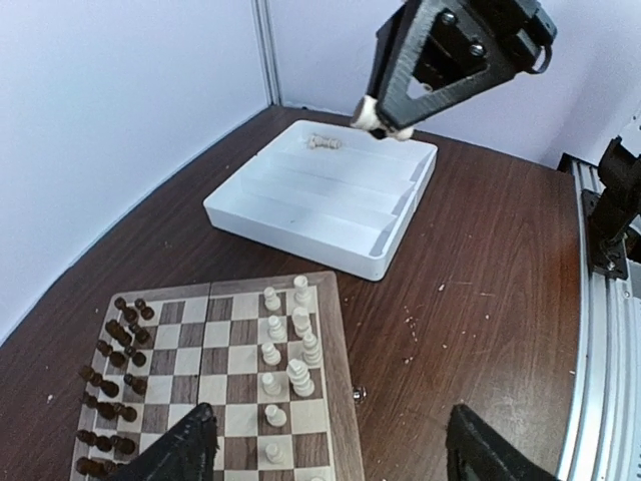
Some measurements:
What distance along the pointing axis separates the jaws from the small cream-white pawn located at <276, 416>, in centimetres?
approximately 10.9 centimetres
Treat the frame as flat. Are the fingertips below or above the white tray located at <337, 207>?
below
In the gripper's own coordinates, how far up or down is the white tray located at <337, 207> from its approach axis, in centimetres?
down 5.6 centimetres
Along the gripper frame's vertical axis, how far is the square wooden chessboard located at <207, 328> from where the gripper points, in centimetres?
down 12.4 centimetres
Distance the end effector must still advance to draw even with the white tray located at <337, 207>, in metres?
approximately 0.400 metres
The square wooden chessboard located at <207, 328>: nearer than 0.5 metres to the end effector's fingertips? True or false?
true
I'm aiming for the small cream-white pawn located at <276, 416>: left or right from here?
left
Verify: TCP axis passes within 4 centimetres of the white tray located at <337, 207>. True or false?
false
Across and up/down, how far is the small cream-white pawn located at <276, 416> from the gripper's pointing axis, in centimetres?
left 4.5 centimetres, down 13.9 centimetres
